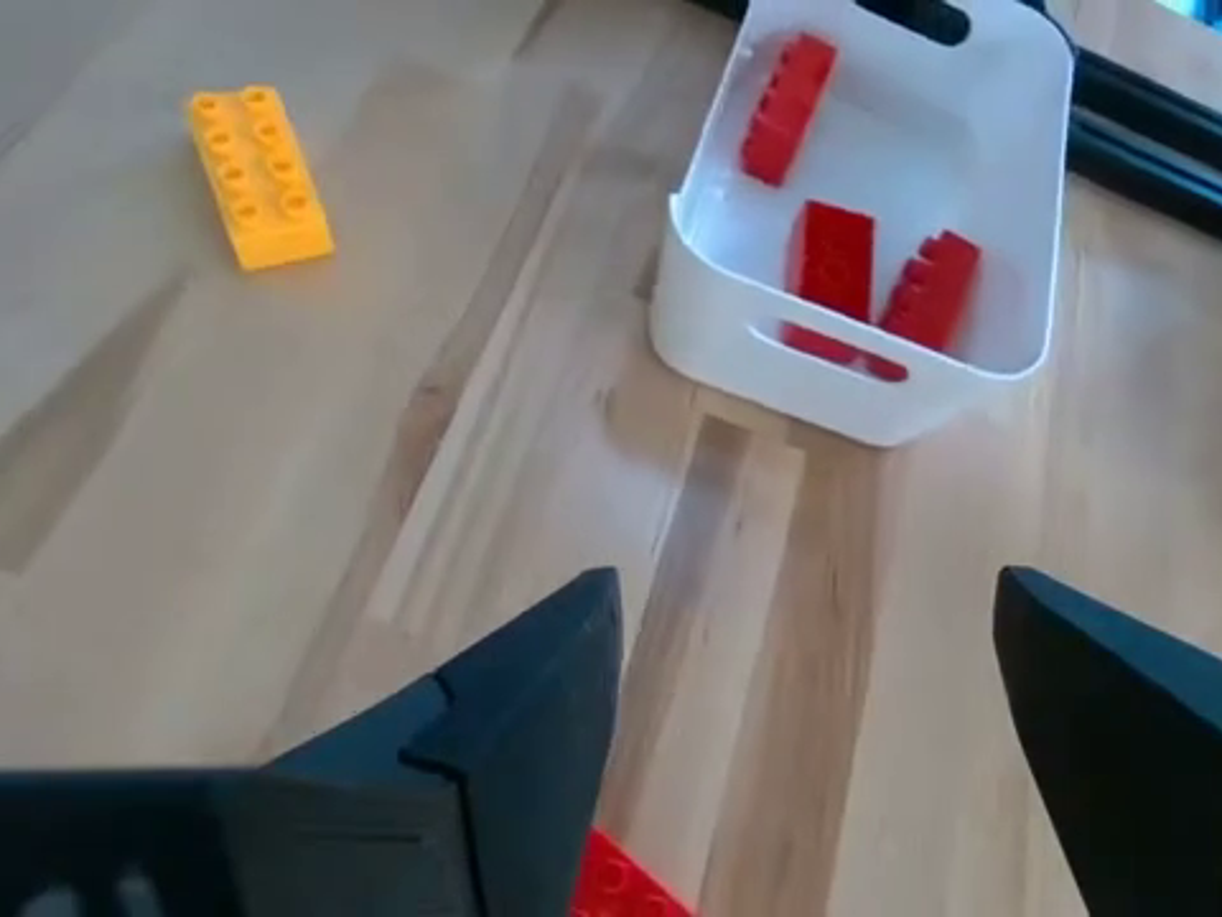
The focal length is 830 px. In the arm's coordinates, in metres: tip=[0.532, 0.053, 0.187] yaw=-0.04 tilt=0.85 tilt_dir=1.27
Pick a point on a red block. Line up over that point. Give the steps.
Red block: pixel (635, 877)
Where the gripper would land: (611, 754)
Error right in the image: about 0.007 m
Error up in the image: about -0.037 m
Image right, in the arm's axes = (cos(yaw), sin(yaw)) = (cos(-0.04), sin(-0.04)) = (0.999, -0.040)
Image up, in the arm's axes = (-sin(yaw), cos(yaw)) = (0.040, 0.999)
Move = error right * image right + error up * image up = 0.007 * (0.999, -0.040) + (-0.037) * (0.040, 0.999) = (0.006, -0.037) m
Goal = tip + move = (0.532, 0.053) + (0.006, -0.037) = (0.538, 0.016) m
Length of the move = sqrt(0.006^2 + (-0.037)^2) = 0.037 m
Lined up before moving (within 0.02 m)? 0.037 >= 0.02, so no
